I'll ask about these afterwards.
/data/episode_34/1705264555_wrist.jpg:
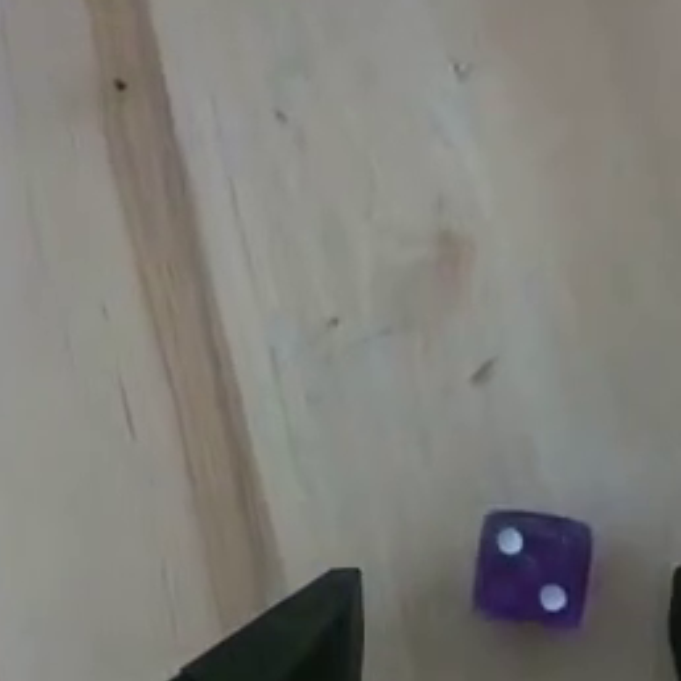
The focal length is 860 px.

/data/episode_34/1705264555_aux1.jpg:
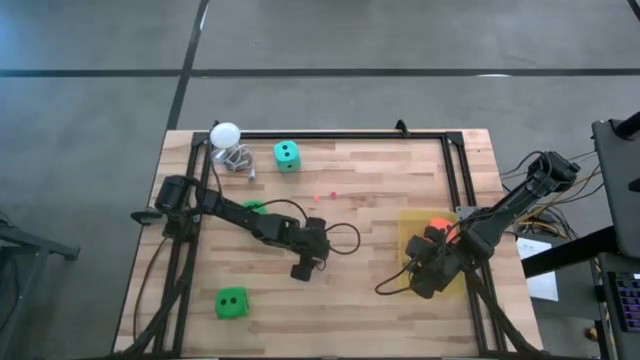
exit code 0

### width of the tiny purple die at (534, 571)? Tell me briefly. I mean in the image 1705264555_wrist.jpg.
About 1.4 cm across.

